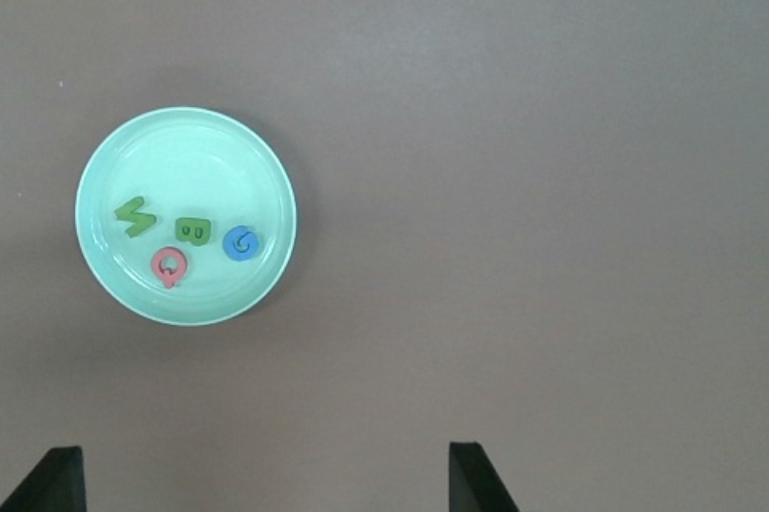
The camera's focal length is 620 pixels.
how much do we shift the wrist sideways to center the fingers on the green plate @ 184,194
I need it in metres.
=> Left: 0.098 m.
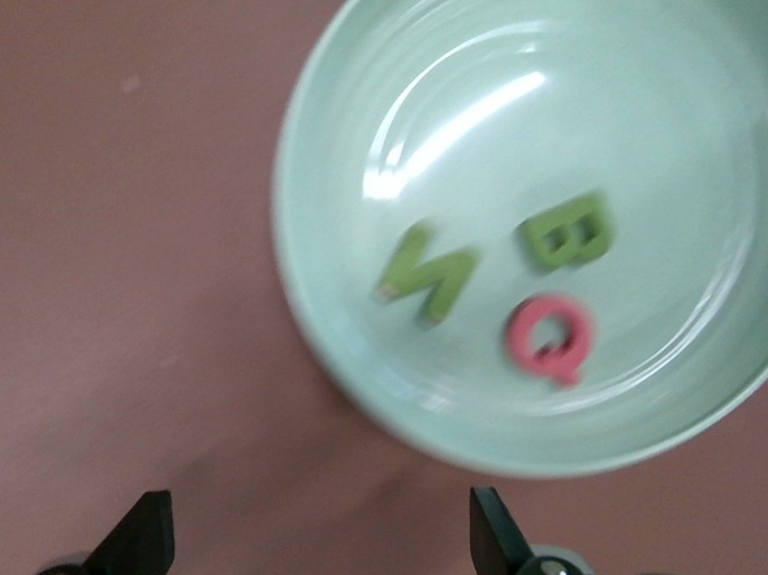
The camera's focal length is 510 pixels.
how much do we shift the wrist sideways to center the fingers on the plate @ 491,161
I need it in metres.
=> Right: 0.064 m.
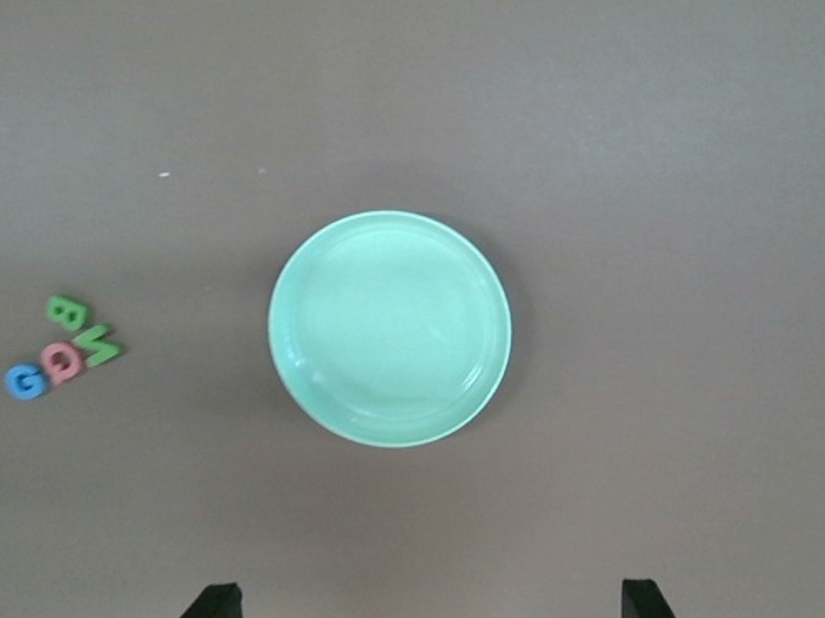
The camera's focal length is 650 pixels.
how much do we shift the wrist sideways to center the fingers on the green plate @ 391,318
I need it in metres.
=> Left: 0.055 m.
